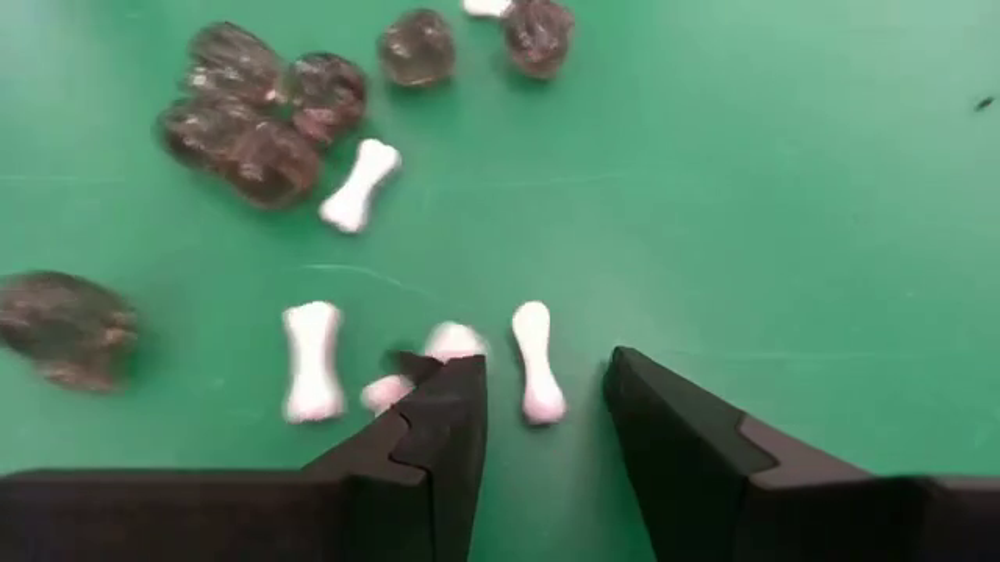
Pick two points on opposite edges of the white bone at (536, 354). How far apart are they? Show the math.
Physical size: about 2.6 cm
Edges: (530, 301), (546, 423)
Apparent size = sqrt((546 - 530)^2 + (423 - 301)^2) = 123 px
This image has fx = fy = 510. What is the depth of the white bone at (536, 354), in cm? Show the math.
Depth = focal length * physical size / apparent size = 510 * 2.6 / 123 = 10.8 cm
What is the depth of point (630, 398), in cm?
9.1
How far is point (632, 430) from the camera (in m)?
0.090
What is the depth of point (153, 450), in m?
0.104
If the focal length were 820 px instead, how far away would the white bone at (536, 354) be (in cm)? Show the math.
Depth = focal length * physical size / apparent size = 820 * 2.6 / 123 = 17.3 cm
